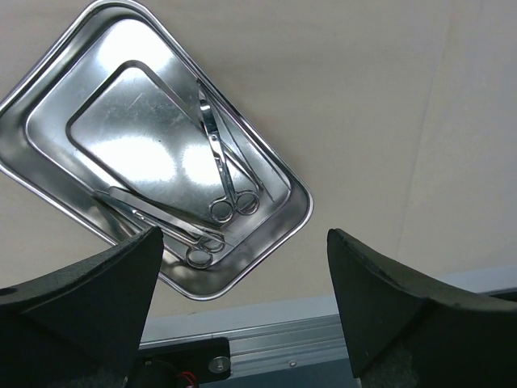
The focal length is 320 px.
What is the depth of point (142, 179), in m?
0.300
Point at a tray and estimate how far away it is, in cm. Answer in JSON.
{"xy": [99, 119], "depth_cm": 27.1}
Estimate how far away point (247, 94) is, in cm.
28.6
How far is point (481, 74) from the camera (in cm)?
32.2
